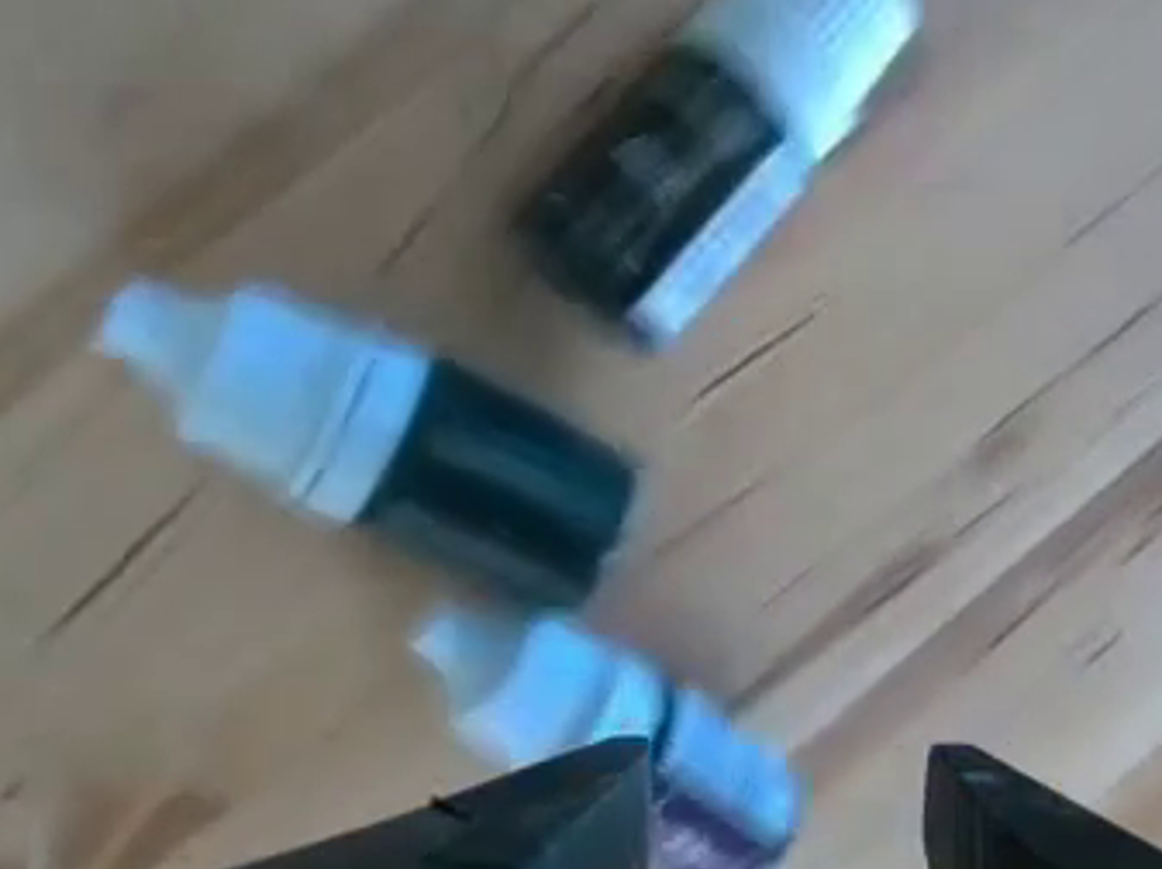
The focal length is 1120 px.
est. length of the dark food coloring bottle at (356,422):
2 inches
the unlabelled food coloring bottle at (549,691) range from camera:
5 inches
